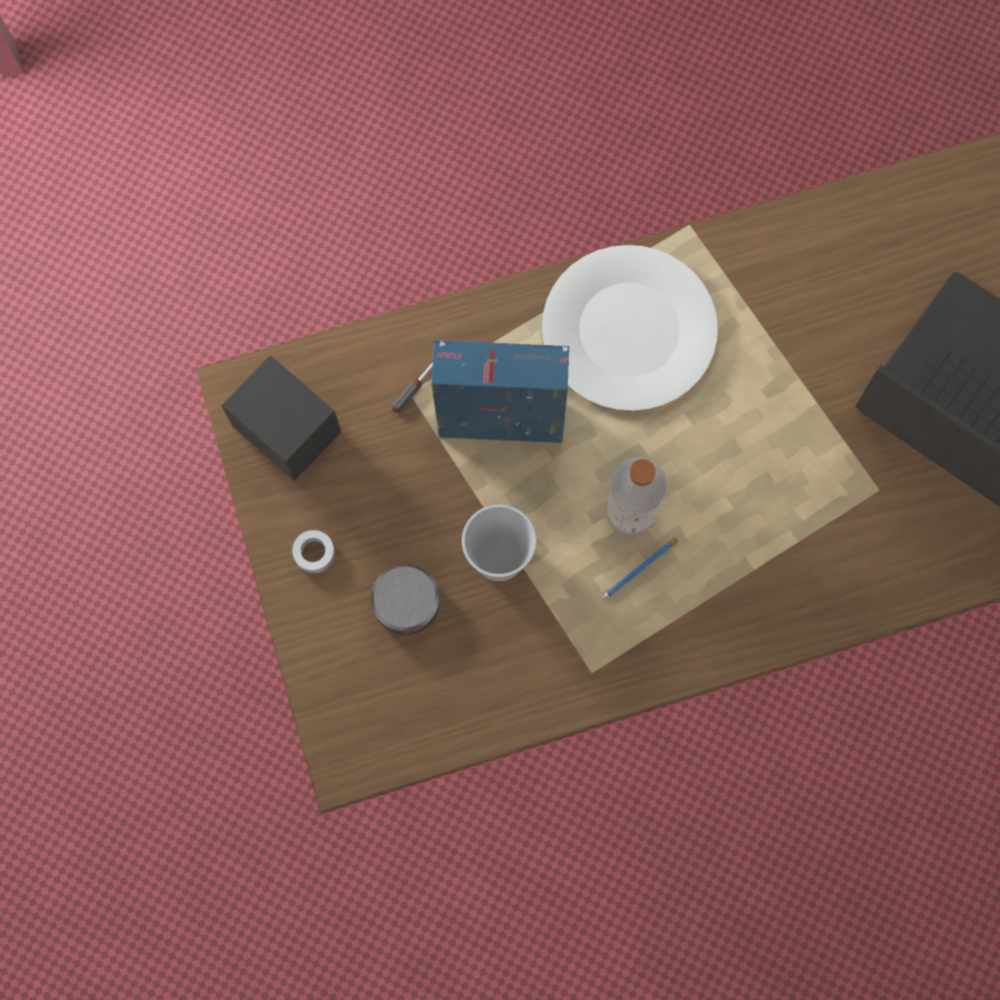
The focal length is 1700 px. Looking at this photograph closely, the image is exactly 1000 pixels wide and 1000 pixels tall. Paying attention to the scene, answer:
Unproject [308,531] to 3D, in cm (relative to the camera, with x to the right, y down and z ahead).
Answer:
(-24.2, 4.0, 214.7)

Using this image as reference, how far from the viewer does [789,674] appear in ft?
9.184

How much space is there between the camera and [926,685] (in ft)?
9.164

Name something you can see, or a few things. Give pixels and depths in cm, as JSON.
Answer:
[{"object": "bottle", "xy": [636, 495], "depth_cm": 202.3}, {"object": "can", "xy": [405, 599], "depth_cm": 210.7}]

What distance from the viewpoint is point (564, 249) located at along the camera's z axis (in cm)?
299.3

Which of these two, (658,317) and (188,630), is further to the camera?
(188,630)

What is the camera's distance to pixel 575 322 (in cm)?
222.9

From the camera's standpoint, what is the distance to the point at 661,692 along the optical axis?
6.926ft

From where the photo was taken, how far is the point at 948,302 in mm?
2228

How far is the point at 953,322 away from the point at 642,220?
2.939ft

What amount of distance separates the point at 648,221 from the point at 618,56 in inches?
12.90

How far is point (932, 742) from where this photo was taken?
2.770 meters

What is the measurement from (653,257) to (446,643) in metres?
0.580

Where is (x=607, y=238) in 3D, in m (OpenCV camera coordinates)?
(0.190, -0.461, 2.998)

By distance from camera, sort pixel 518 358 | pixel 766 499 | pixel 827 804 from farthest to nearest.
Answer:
pixel 827 804 → pixel 766 499 → pixel 518 358

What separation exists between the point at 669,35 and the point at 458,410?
4.291ft

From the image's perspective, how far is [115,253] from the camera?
2996mm

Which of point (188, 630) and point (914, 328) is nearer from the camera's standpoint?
point (914, 328)
